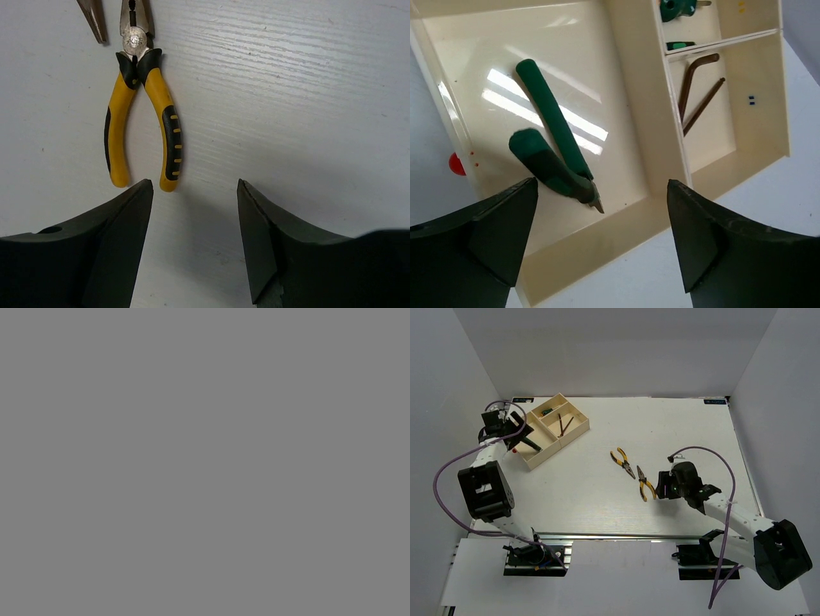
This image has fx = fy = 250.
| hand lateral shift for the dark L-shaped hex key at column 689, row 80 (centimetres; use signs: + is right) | 10.0 |
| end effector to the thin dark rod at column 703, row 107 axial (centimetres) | 17.1 |
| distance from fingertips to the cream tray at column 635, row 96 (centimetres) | 14.2 |
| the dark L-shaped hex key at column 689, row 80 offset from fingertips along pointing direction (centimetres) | 18.3 |
